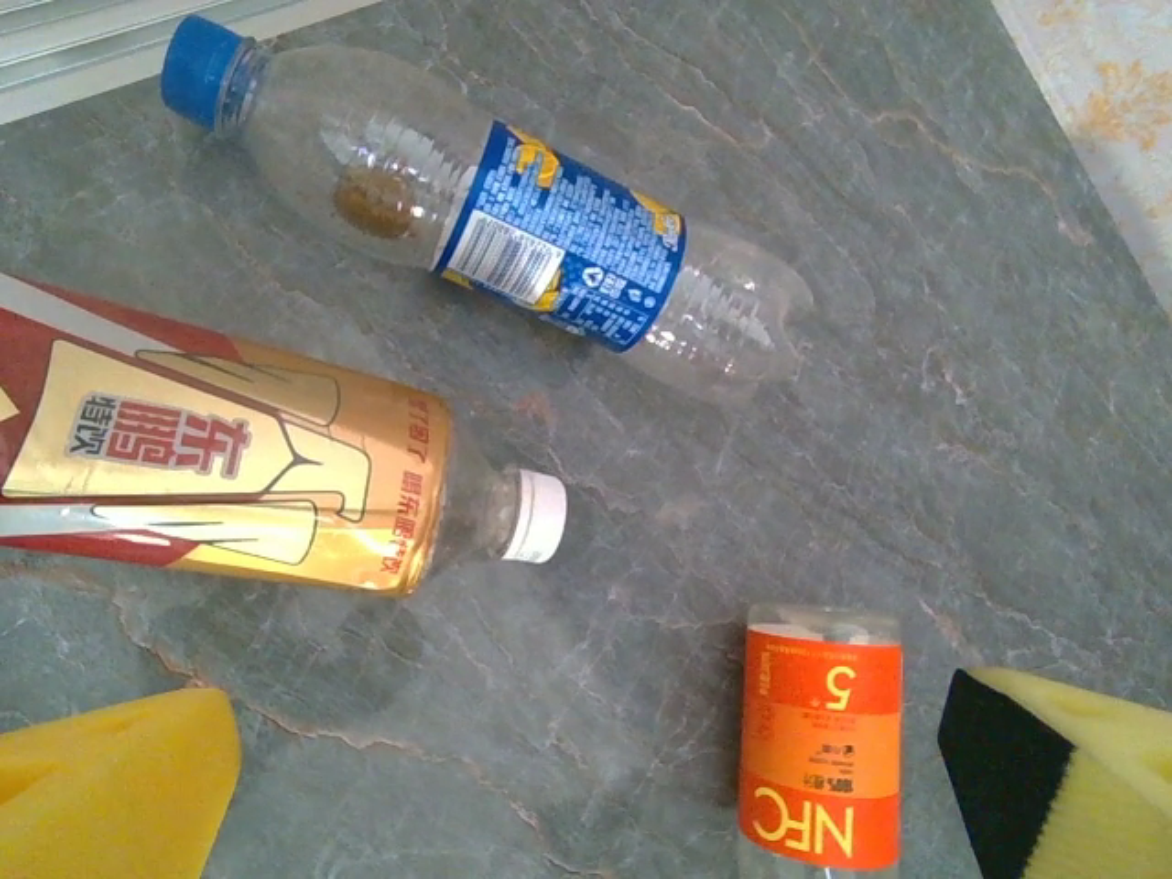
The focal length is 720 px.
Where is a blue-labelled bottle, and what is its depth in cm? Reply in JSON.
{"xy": [376, 151], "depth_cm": 22.6}
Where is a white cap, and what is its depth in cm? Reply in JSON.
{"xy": [539, 530], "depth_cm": 23.0}
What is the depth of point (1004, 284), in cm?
42.1
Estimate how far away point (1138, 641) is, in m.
0.42
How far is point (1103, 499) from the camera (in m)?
0.43
